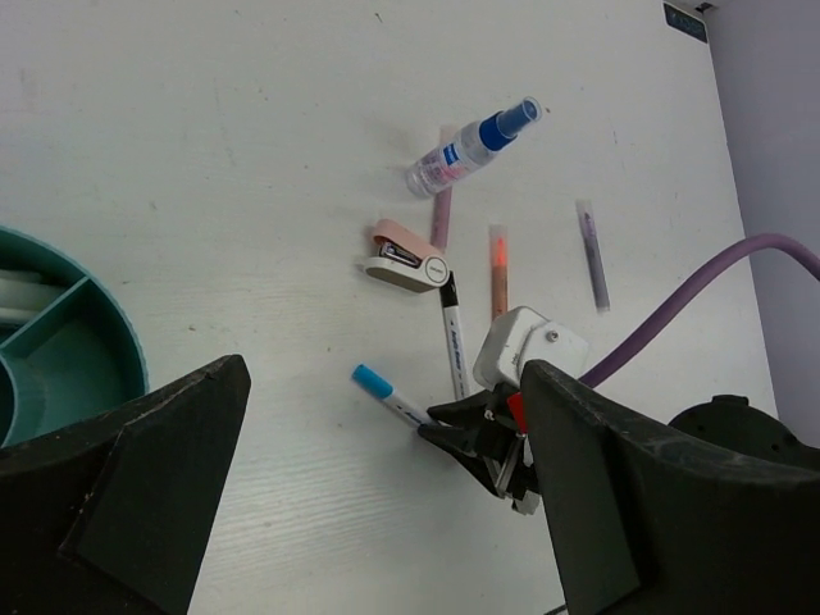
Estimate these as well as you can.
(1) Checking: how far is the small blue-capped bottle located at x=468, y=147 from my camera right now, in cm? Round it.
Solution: 36 cm
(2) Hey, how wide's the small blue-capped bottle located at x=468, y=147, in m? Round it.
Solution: 0.03 m
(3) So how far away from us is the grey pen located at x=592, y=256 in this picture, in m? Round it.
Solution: 0.53 m
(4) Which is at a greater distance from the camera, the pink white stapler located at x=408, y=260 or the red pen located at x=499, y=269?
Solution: the red pen
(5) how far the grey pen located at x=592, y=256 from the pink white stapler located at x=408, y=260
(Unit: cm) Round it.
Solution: 24 cm
